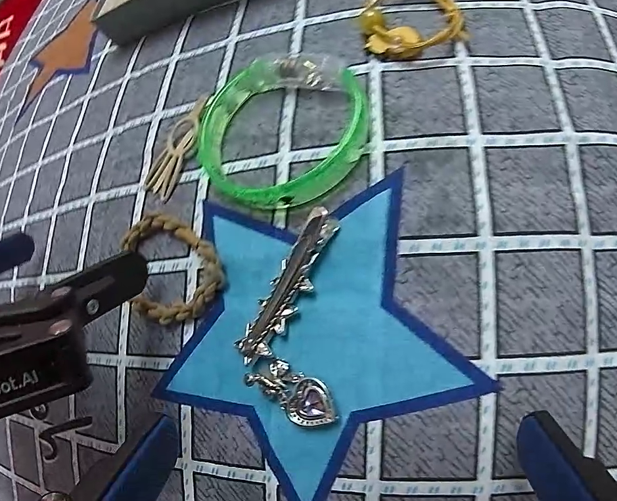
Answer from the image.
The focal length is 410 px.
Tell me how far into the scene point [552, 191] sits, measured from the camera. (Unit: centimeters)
It's 13.0 cm away.

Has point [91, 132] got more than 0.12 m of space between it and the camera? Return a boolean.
true

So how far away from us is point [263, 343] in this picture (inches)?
Around 5.8 in.

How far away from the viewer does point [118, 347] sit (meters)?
Depth: 0.173 m.

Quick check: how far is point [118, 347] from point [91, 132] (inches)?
Approximately 5.5 in.

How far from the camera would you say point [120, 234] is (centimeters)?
Close to 19.0 cm.

